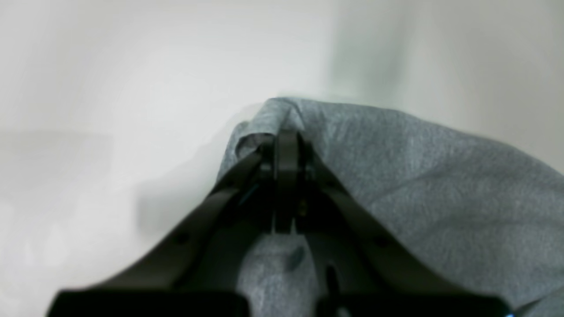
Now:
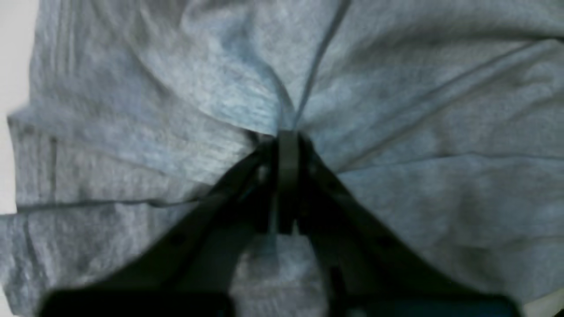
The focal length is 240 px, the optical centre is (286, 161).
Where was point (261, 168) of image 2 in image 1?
on the gripper
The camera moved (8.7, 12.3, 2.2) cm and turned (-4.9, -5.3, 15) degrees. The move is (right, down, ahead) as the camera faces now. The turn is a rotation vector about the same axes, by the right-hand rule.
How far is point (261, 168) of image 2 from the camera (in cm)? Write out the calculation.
In image 1: it moves with the camera, so can't triangulate
Estimated depth ≈ 9.6 cm
